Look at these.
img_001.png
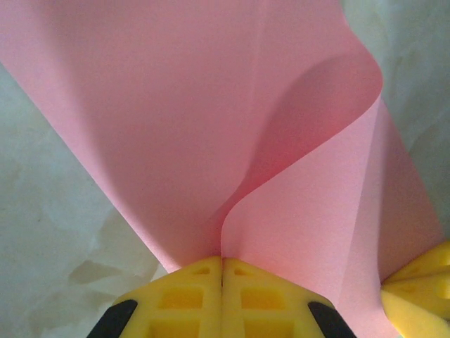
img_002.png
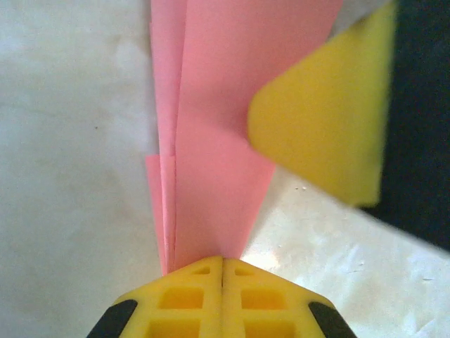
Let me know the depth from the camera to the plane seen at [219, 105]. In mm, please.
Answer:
approx. 86 mm
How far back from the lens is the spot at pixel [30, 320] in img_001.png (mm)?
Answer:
approx. 88 mm
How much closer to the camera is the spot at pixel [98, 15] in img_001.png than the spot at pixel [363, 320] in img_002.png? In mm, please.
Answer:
49 mm
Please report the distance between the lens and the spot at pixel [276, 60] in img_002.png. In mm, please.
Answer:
approx. 93 mm
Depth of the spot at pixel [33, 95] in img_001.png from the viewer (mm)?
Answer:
approx. 78 mm
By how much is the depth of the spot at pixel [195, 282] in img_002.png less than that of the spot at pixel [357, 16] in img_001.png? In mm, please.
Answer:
22 mm
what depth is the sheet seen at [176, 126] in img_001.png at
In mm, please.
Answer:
approx. 87 mm
